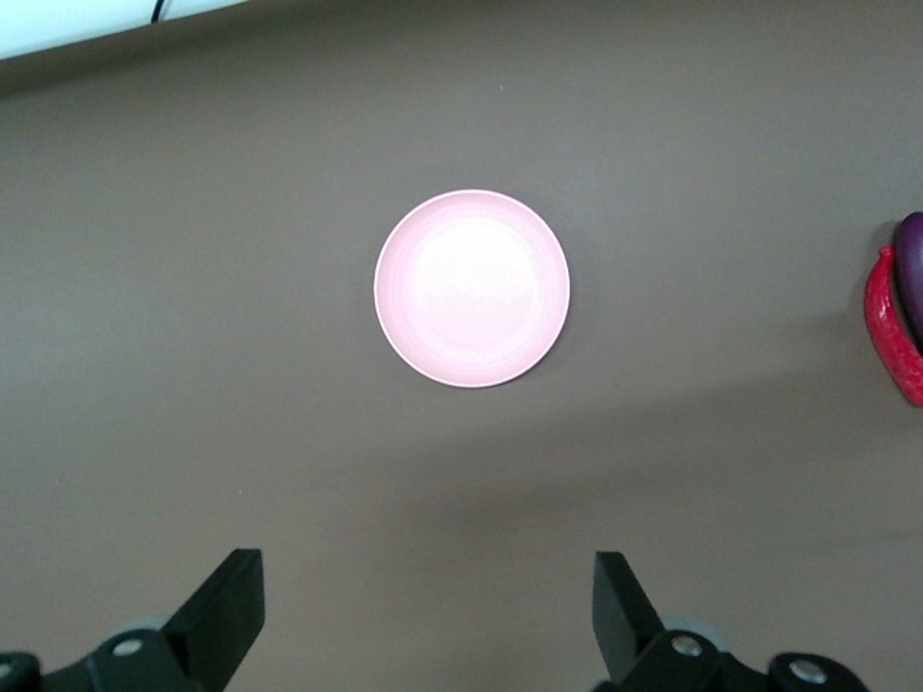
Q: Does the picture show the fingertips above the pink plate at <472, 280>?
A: no
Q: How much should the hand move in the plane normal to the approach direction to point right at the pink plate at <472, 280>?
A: 0.016 m to the right, 0.100 m up
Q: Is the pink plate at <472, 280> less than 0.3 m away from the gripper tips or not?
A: no
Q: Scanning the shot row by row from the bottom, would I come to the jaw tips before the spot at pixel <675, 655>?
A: no
